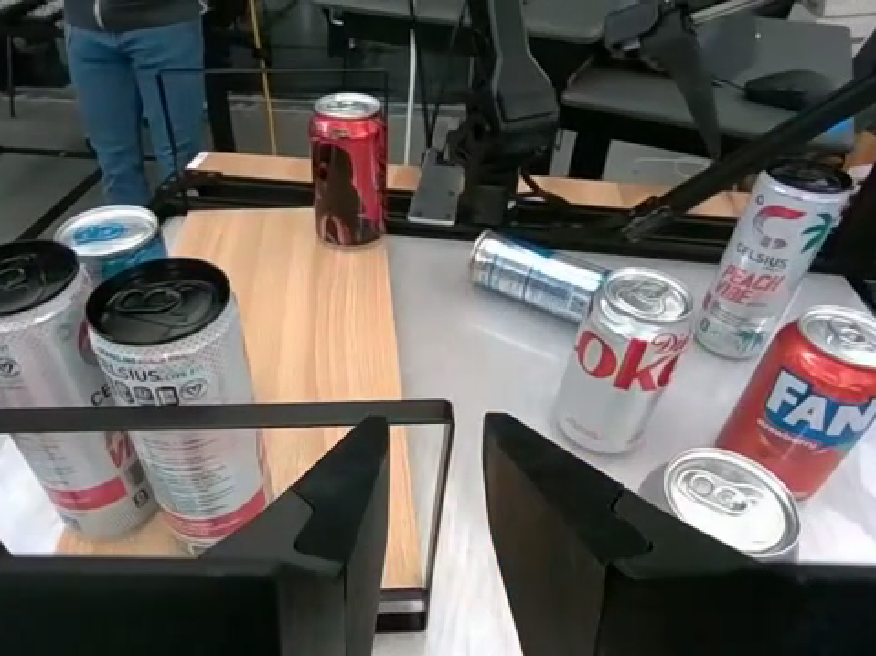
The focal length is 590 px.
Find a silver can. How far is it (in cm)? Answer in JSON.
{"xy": [637, 322], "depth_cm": 34.6}
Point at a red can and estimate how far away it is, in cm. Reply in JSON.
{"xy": [833, 368], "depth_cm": 31.9}
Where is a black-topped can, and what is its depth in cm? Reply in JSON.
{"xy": [161, 309], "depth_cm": 22.0}
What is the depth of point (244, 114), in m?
2.92
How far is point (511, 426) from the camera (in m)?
0.10
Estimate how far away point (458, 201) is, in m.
0.65
